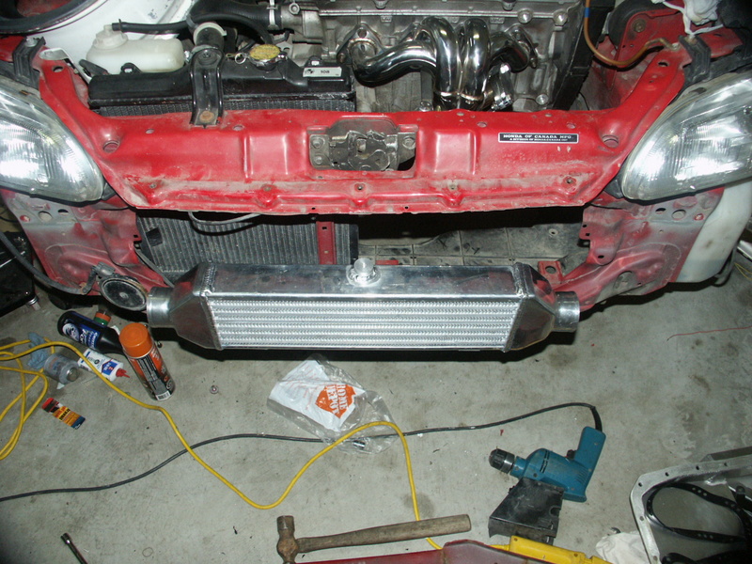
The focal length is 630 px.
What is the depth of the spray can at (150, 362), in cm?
131.2
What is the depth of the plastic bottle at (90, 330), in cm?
143.1
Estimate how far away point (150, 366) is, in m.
1.28
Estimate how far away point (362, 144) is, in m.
0.84
